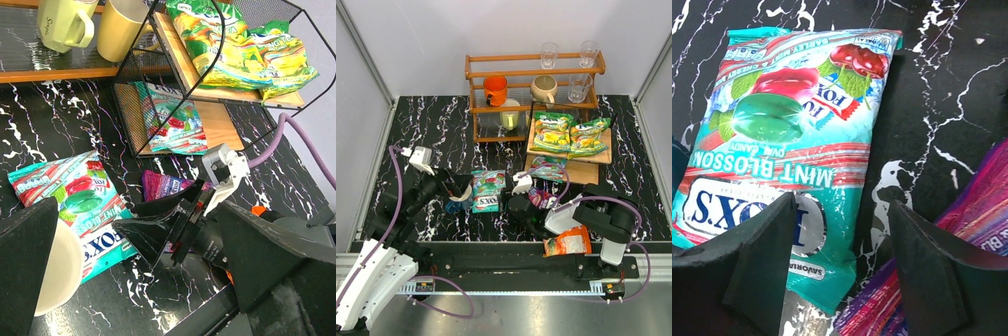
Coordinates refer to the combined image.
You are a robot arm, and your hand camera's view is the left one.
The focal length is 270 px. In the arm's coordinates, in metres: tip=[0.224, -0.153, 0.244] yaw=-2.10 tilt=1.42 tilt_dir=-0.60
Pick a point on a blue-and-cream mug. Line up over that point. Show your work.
Blue-and-cream mug: at (61, 266)
Going straight down, the gripper lands at: (76, 254)
Offset right in the image ≈ -0.012 m
Offset up in the image ≈ -0.012 m
Image right, in the arm's axes = (cos(yaw), sin(yaw)) = (cos(-2.10), sin(-2.10)) = (-0.505, -0.863)
Image up, in the arm's axes = (-sin(yaw), cos(yaw)) = (0.863, -0.505)
Move = offset right × image right + offset up × image up = -0.012 × (-0.505, -0.863) + (-0.012) × (0.863, -0.505) = (-0.004, 0.016) m
New position = tip + move = (0.224, -0.153) + (-0.004, 0.016) = (0.220, -0.137) m
Distance to move = √((-0.004)² + 0.016²) = 0.016 m
Lined up to begin with (within 0.02 m)? 0.016 < 0.02, so yes
